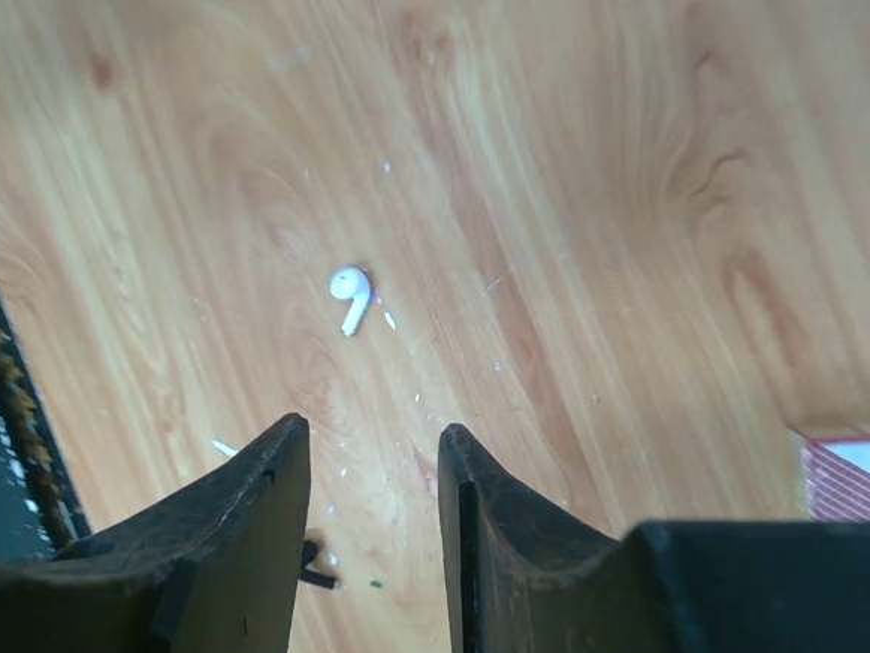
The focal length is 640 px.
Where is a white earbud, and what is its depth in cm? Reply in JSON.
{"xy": [349, 287], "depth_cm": 30.4}
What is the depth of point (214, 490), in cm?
10.1
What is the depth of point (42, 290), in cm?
35.6
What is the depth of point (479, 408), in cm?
29.8
